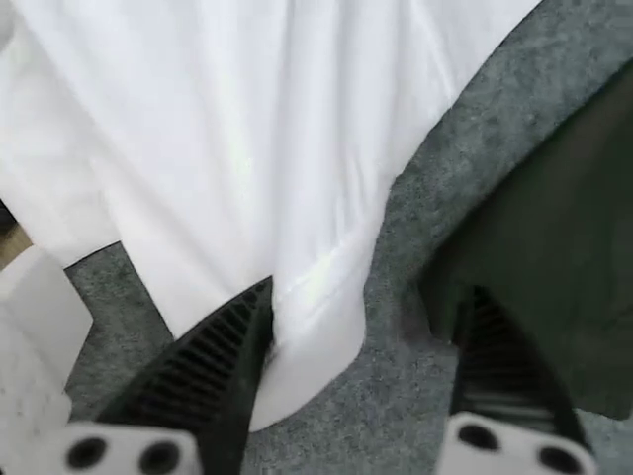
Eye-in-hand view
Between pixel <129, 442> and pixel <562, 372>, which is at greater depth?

Pixel <562, 372>

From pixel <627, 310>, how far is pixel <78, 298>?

286 millimetres

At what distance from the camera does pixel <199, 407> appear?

87 millimetres

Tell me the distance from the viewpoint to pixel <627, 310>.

250 millimetres

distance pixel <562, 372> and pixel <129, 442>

260 millimetres

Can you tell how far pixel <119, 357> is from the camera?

224 millimetres

